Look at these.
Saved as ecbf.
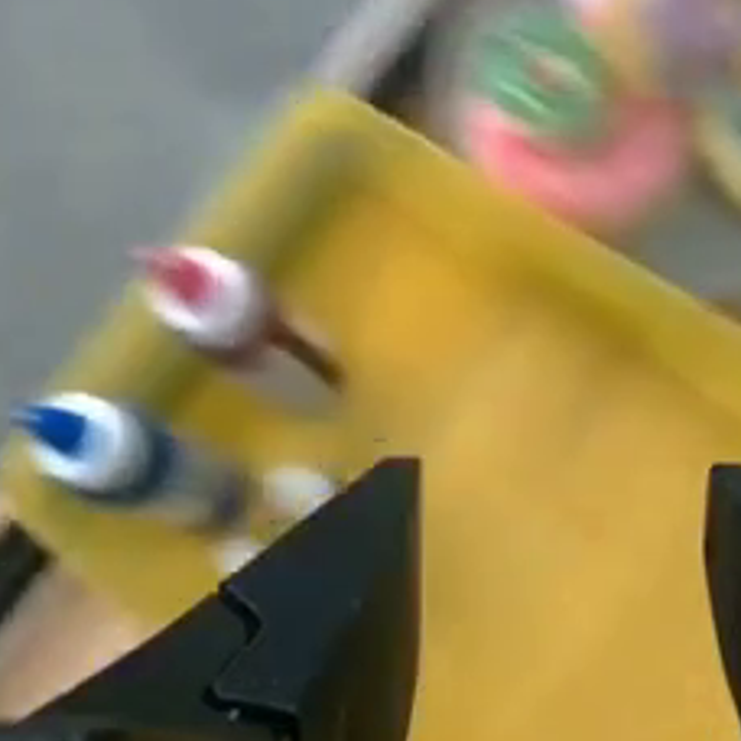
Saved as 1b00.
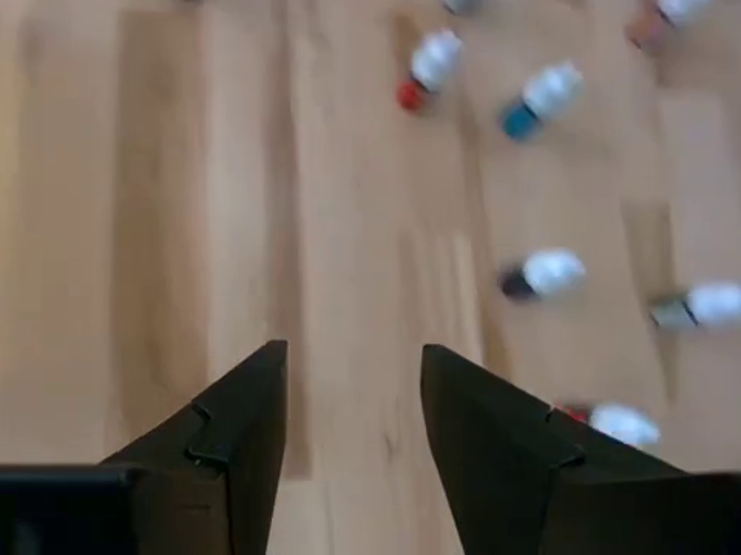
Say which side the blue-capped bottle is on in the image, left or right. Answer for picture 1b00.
right
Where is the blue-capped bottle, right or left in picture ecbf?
left
